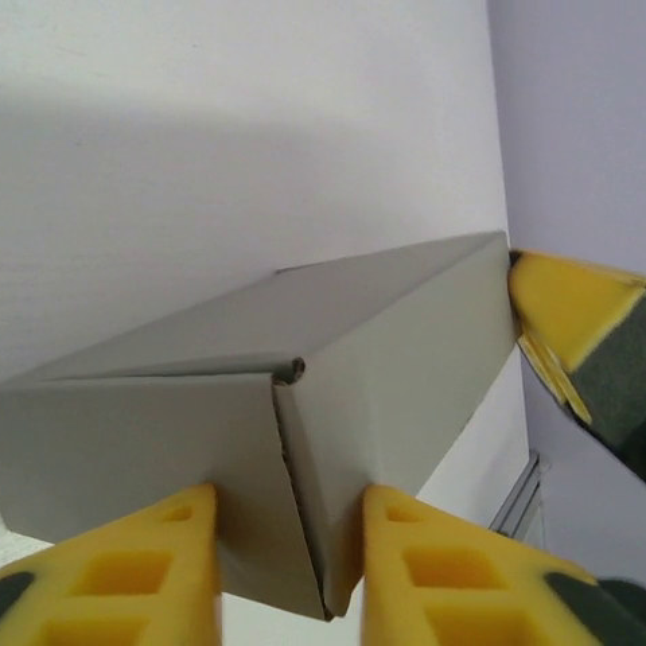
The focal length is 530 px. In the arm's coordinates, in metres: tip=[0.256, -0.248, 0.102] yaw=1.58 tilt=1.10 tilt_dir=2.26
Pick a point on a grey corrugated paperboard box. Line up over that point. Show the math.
Grey corrugated paperboard box: pixel (326, 380)
Spot straight below the gripper: (10, 477)
Gap right in the picture ≈ -0.007 m (measured in the arm's xy plane; from this camera angle, the point appears right of the landing spot)
Gap up in the picture ≈ 0.024 m
Picture right, in the arm's axes = (cos(yaw), sin(yaw)) = (cos(1.58), sin(1.58)) = (-0.009, 1.000)
Picture up, in the arm's axes = (-sin(yaw), cos(yaw)) = (-1.000, -0.009)
Move = gap right × picture right + gap up × picture up = -0.007 × (-0.009, 1.000) + 0.024 × (-1.000, -0.009) = (-0.024, -0.007) m
Target = tip + move = (0.256, -0.248) + (-0.024, -0.007) = (0.232, -0.255) m
Length of the move = √((-0.024)² + (-0.007)²) = 0.025 m
Already lined up (within 0.02 m)? 0.025 ≥ 0.02, so no
